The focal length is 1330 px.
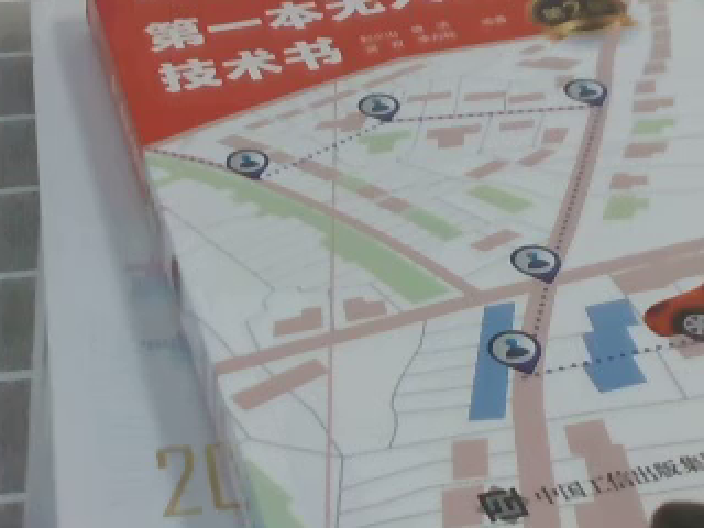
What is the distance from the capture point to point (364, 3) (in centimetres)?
38.2

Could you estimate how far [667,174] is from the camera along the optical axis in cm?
31.8

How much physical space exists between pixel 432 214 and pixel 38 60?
0.155 m

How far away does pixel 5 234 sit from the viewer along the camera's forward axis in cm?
36.3

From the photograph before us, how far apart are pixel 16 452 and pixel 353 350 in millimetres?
85

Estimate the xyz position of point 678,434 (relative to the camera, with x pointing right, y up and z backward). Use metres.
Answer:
(0.061, -0.032, -0.255)

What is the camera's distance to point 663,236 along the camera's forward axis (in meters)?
0.301

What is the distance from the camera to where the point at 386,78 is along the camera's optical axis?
35.2cm

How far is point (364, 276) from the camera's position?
29.2cm

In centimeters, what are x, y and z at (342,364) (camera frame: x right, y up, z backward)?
(-0.2, -2.0, -27.1)

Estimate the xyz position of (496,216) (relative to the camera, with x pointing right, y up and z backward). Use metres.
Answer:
(0.033, 0.011, -0.308)

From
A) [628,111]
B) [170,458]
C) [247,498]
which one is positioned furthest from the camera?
[628,111]

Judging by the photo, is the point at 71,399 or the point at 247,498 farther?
the point at 71,399

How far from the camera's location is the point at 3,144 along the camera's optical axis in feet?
1.302

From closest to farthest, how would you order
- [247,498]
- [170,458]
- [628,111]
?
1. [247,498]
2. [170,458]
3. [628,111]

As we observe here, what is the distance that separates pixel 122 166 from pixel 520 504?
0.163m

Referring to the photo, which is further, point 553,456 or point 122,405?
point 122,405

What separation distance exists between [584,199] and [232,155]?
0.278 feet

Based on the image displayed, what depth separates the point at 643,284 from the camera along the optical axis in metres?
0.289

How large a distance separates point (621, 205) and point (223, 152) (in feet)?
0.313

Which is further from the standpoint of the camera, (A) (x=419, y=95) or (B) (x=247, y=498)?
(A) (x=419, y=95)

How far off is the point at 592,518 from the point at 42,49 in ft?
0.797

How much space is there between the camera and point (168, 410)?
0.938 feet
